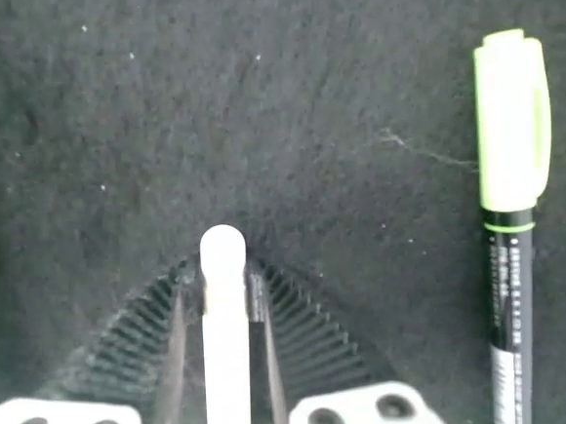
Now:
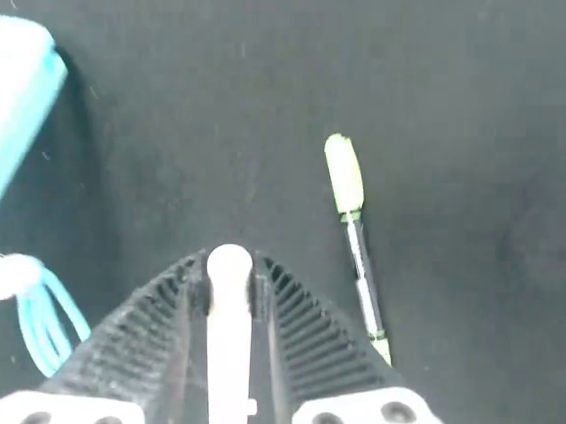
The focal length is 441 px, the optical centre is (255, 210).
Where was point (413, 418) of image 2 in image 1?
on the gripper
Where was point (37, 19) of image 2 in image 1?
out of view
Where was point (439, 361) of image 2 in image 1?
out of view
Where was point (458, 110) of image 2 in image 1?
out of view
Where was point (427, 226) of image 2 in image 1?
out of view
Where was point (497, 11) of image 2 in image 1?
out of view
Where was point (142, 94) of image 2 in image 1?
out of view
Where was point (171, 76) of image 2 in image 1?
out of view
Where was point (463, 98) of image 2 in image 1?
out of view
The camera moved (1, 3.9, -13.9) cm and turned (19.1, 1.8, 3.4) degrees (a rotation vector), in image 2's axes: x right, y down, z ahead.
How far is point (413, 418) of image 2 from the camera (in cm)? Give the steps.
Same point in image 1: it moves with the camera, so can't triangulate
Estimated depth ≈ 7.6 cm
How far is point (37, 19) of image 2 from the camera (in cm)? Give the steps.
Same point in image 1: out of view, so can't triangulate
Estimated depth ≈ 25.6 cm
